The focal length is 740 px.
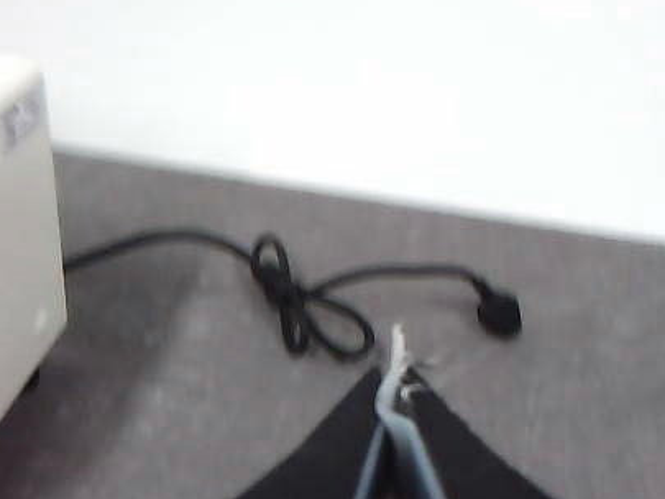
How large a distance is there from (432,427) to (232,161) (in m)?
0.700

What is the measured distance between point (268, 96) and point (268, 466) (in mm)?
400

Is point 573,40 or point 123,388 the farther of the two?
point 573,40

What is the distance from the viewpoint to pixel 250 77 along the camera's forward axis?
72.9 centimetres

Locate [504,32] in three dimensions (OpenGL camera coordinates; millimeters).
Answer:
(157, 199, -663)

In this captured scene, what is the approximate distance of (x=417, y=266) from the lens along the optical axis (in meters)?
0.670

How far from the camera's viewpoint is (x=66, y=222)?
2.190 feet

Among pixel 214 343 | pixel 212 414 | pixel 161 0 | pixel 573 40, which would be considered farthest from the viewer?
pixel 161 0

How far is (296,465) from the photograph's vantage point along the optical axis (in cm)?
9.2

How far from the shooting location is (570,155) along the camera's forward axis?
716 millimetres

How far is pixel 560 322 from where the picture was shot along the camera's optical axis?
2.015 feet

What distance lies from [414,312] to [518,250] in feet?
0.537

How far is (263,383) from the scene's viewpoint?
1.702ft

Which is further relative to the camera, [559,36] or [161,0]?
[161,0]

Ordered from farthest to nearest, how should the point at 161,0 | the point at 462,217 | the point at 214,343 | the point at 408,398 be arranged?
the point at 462,217, the point at 161,0, the point at 214,343, the point at 408,398

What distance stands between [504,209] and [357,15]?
247 mm

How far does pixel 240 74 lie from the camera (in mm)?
729

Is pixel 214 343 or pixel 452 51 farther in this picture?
pixel 452 51

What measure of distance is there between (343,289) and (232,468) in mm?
213

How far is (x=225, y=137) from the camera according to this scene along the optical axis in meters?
0.769

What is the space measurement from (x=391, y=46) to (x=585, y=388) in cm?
35.4

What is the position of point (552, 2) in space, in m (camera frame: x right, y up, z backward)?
(0.195, 0.220, -0.642)

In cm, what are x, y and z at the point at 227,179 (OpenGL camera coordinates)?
(-10.7, 7.2, -77.2)
